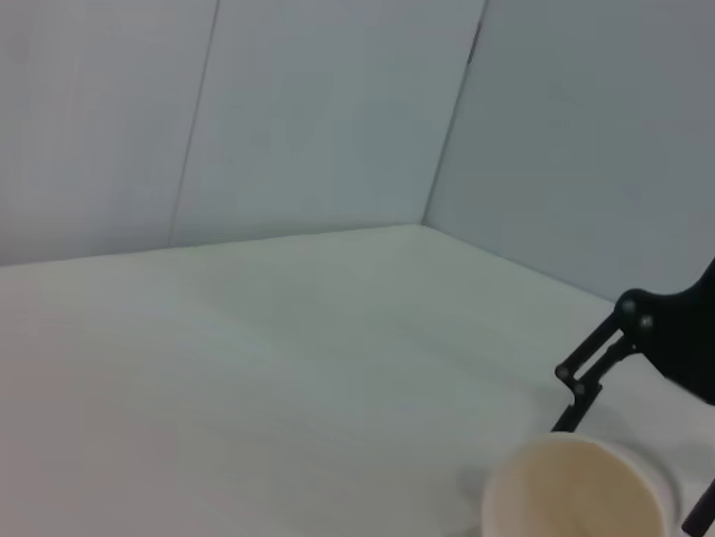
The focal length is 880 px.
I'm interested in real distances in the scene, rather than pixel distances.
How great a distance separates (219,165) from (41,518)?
0.386m

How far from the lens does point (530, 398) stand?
564mm

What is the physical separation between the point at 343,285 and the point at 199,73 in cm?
18.8

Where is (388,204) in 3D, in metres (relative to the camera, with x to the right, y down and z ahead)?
(0.031, -0.064, 0.887)

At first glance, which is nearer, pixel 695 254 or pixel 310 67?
pixel 310 67

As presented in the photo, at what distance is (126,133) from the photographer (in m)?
0.579

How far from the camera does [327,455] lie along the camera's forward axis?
41.6 centimetres

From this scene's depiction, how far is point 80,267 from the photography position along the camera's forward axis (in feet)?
1.797

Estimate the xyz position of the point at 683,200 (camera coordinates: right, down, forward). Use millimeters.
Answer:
(302, -63, 826)

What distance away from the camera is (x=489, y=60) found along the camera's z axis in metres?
0.900

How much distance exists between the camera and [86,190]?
56.9cm

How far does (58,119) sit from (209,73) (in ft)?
0.405

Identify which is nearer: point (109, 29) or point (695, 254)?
point (109, 29)

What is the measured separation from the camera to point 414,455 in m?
0.443

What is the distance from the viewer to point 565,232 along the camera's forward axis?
88.4 cm

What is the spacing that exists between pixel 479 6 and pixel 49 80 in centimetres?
49.8

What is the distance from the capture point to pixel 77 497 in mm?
331

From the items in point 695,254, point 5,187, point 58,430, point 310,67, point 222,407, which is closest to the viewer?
point 58,430

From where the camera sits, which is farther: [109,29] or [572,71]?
[572,71]

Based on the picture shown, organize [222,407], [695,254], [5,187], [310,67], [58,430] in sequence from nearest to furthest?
1. [58,430]
2. [222,407]
3. [5,187]
4. [310,67]
5. [695,254]

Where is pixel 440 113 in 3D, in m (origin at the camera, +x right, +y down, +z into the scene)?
(0.085, -0.158, 0.901)

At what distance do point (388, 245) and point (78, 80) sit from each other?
0.366 meters

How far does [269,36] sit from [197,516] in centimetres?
41.2
